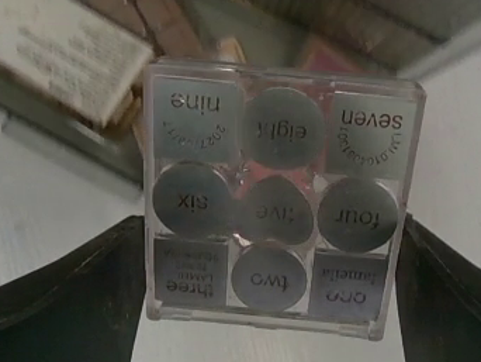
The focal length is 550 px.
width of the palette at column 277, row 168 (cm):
5.8
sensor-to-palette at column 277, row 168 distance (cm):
12.0
